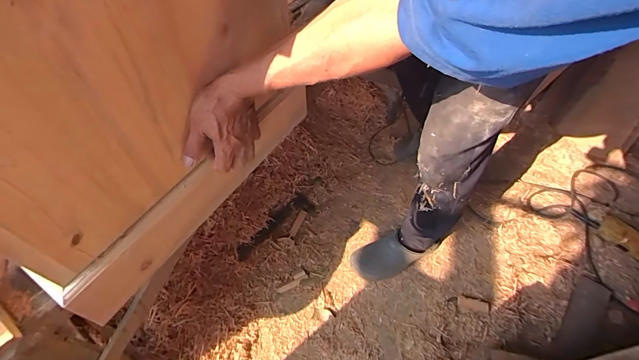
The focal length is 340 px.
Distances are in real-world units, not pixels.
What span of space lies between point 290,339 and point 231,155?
24.56 inches

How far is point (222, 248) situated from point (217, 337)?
0.23 m

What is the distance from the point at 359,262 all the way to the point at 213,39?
0.77 metres

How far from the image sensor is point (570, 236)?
1101 millimetres

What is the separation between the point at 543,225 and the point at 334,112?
0.79 m

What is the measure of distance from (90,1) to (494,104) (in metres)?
0.47

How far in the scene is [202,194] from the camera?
519mm

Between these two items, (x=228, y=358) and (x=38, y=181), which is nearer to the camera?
(x=38, y=181)

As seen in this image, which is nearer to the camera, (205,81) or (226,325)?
(205,81)

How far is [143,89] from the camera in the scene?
0.36 meters

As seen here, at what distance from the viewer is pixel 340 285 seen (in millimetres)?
978

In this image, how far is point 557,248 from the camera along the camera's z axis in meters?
1.04

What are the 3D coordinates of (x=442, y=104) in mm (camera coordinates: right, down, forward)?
(195, -120, 540)

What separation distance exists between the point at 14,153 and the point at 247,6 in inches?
11.72

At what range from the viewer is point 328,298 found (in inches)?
37.73

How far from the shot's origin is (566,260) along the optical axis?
40.14 inches

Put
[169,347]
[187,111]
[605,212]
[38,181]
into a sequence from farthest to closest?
[605,212]
[169,347]
[187,111]
[38,181]

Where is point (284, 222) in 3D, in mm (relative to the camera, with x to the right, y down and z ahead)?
(-110, 132, 1071)

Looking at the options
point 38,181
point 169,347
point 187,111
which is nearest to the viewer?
point 38,181

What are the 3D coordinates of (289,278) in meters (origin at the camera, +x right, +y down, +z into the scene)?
(-0.086, 0.287, 0.994)

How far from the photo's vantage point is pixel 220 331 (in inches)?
34.92

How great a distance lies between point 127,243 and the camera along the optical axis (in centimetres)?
43.6

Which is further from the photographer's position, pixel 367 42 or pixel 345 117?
pixel 345 117
